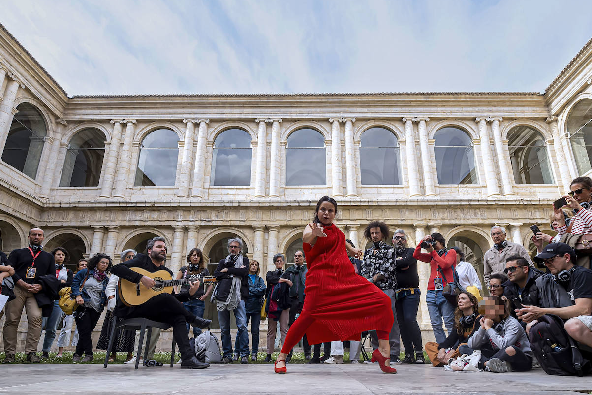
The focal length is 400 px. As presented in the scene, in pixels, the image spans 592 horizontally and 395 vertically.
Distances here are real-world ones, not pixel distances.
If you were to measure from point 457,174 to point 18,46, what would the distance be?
62.6 ft

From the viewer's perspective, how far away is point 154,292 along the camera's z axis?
4856 millimetres

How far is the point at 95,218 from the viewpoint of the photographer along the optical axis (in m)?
17.2

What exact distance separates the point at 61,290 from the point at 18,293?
27.1 inches

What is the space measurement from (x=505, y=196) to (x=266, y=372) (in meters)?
16.0

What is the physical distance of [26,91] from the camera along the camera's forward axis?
17.0m

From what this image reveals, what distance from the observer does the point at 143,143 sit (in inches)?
753

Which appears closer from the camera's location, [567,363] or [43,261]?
[567,363]

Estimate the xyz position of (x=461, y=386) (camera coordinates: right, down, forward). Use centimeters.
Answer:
(113, 128, 267)

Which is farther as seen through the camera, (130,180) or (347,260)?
(130,180)

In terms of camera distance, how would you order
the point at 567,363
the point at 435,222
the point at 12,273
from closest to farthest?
the point at 567,363
the point at 12,273
the point at 435,222

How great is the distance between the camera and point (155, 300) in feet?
15.6

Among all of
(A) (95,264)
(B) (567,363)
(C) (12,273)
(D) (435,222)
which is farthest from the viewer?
(D) (435,222)

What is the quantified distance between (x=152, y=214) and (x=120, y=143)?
409 centimetres

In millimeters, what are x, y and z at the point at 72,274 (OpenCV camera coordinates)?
(-4898, 1690, 8872)

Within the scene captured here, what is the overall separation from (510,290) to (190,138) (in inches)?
637

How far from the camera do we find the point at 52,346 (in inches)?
524

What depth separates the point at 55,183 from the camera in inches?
715

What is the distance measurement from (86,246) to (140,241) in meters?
2.08

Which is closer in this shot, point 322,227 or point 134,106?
point 322,227

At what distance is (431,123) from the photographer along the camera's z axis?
61.5 ft

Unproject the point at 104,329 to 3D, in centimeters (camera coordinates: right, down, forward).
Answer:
(-359, 248, 756)

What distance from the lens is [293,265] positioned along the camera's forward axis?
7.61 m
